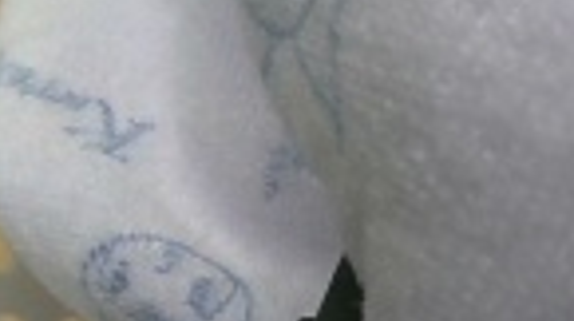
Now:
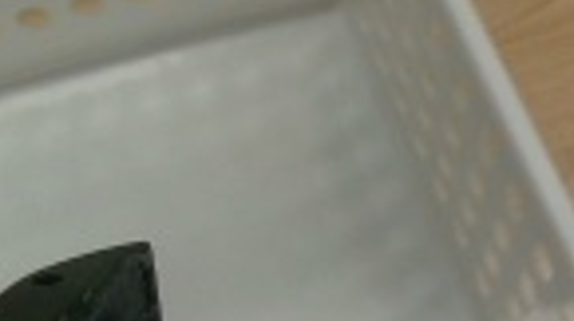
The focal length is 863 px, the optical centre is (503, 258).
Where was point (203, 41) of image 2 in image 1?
out of view
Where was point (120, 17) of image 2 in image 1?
out of view
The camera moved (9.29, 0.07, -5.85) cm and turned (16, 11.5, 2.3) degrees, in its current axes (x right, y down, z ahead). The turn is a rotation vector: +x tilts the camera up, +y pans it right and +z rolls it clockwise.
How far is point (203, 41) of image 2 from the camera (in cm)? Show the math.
Match in image 1: out of view, so can't triangulate
Depth ≈ 26.9 cm
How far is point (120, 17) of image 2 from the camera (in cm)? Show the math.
Match in image 1: out of view, so can't triangulate
Depth ≈ 25.2 cm
